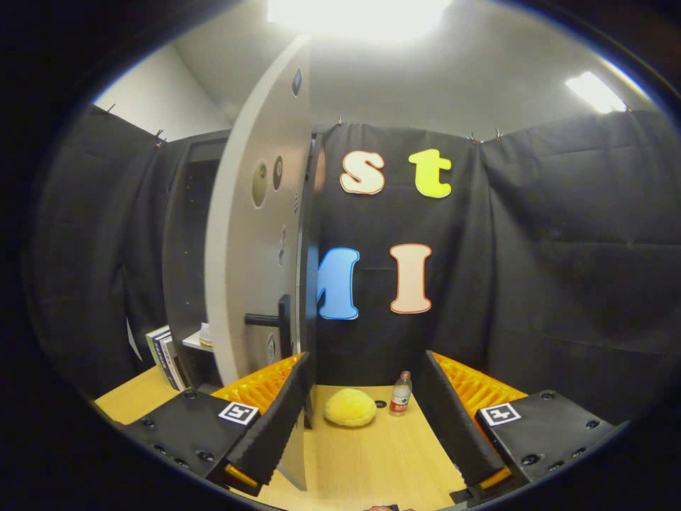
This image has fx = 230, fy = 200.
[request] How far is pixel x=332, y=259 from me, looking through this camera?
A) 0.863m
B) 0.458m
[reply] A
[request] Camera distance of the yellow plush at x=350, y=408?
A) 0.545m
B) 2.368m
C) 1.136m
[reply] A
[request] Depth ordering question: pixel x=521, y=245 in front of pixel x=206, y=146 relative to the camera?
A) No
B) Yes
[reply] A
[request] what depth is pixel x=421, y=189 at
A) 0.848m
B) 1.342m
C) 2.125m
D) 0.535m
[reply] A
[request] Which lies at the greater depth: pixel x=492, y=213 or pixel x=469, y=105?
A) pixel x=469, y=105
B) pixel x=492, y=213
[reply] A
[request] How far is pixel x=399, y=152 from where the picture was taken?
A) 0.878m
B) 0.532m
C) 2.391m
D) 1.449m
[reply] A
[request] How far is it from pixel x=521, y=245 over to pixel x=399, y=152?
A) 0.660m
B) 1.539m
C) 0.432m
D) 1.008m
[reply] A
